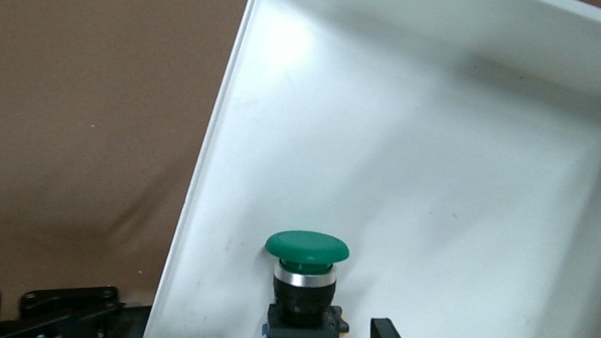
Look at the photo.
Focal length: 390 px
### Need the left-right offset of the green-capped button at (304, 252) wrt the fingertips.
0.9 inches right.

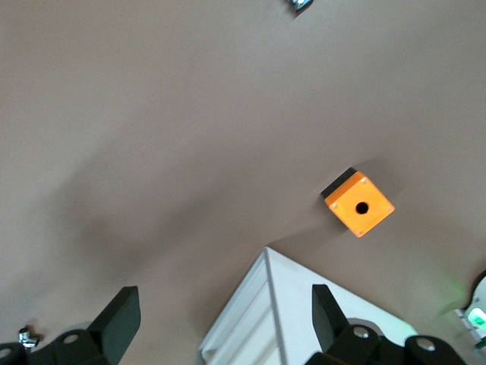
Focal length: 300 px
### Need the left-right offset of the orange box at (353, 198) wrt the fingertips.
7.2 inches right.

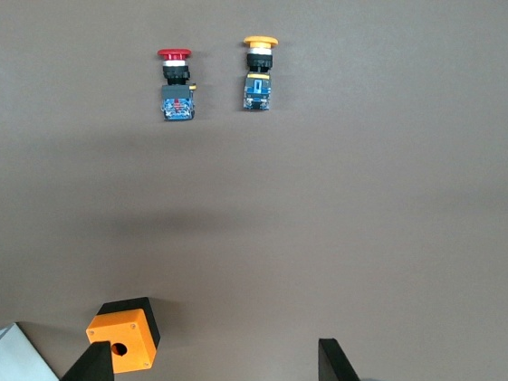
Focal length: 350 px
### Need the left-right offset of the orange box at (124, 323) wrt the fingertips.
5.4 inches left.

